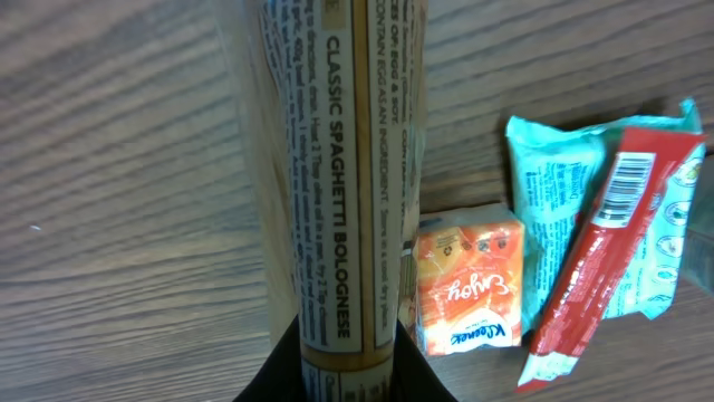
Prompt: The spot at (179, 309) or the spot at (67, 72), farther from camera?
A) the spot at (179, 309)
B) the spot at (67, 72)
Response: A

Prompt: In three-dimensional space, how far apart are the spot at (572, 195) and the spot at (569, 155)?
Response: 19 mm

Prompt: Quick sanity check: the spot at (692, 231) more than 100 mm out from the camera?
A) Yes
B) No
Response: A

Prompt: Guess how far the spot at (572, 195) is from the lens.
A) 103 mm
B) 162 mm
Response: B

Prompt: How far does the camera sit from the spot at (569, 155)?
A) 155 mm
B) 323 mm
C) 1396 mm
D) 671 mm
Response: A

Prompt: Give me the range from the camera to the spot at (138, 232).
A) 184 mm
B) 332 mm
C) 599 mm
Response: A

